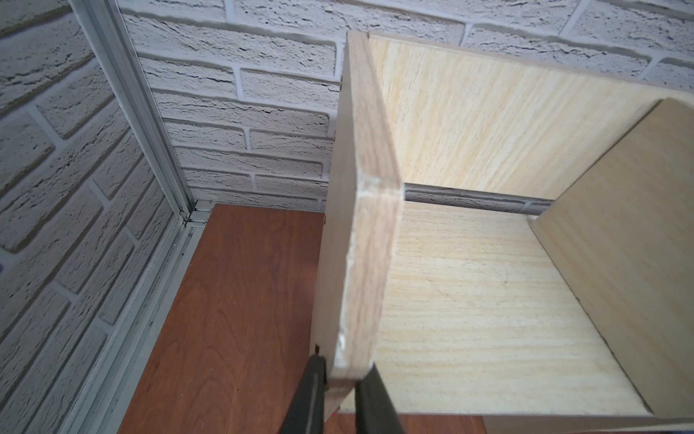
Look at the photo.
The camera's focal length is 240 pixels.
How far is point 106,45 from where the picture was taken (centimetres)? Around 31.6 cm
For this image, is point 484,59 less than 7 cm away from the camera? No
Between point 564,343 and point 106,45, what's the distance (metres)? Around 0.568 m
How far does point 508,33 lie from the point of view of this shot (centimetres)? Around 33.4 cm
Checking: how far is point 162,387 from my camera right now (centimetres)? Around 31.9 cm
